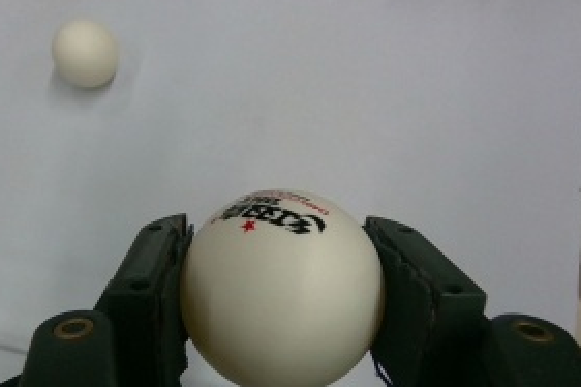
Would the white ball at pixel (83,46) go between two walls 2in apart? yes
